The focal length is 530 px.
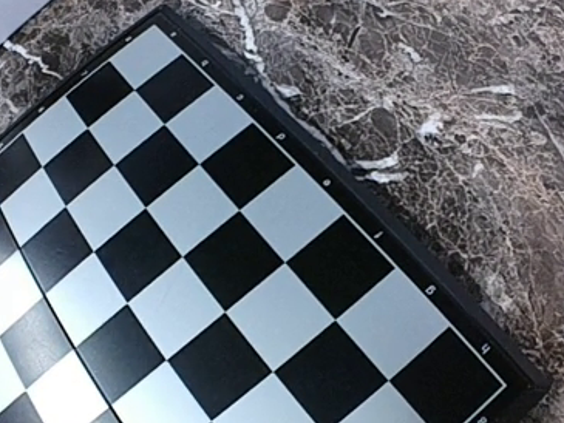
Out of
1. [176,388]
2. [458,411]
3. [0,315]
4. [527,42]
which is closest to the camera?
[458,411]

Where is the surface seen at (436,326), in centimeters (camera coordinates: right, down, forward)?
(6.0, 4.4, 19.5)

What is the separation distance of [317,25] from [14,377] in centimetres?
23.9

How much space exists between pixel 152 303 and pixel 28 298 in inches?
2.59

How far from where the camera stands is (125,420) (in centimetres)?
20.0

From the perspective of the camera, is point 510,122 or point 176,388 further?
point 510,122

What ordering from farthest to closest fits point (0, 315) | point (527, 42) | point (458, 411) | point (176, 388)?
point (527, 42)
point (0, 315)
point (176, 388)
point (458, 411)

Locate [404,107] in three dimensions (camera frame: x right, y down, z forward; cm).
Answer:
(6.0, -5.2, 25.4)

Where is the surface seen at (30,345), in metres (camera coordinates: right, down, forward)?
(-0.116, 0.060, 0.220)

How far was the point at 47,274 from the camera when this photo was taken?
232 millimetres

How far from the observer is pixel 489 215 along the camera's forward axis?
0.739ft

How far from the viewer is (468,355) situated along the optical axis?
188 millimetres

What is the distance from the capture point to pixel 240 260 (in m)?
0.219

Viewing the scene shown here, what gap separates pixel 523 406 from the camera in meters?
0.177

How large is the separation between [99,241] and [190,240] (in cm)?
4.5

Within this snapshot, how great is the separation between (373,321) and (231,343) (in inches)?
2.24

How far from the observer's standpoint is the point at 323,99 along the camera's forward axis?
263 mm

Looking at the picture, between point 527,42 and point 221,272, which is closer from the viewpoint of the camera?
point 221,272

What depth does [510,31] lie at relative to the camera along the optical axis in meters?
0.262

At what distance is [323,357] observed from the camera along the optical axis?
19.8 cm

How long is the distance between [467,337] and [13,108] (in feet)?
0.949

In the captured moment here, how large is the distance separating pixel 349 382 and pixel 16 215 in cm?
18.3

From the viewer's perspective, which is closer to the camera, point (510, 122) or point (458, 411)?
point (458, 411)
